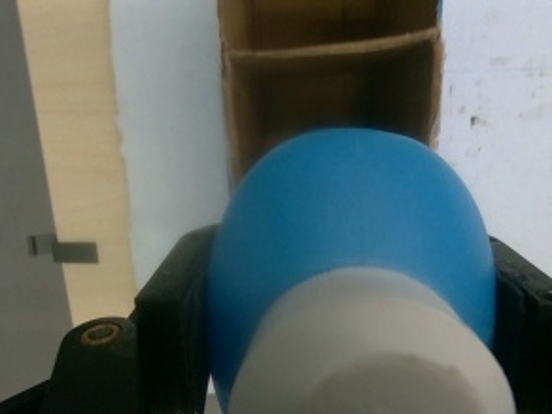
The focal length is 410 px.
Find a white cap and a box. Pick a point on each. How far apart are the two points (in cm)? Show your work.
White cap: at (369, 377), depth ≈ 5.0 cm
Box: at (333, 53), depth ≈ 18.6 cm
Difference in the image plane ≈ 9.8 cm
Depth difference = 18.6 − 5.0 = 13.6 cm
Distance = √(difference in the image plane² + depth difference²) = √(9.8² + 13.6²) = 16.8 cm
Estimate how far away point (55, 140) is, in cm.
37.4
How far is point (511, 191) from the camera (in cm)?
35.9
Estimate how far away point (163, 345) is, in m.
0.07
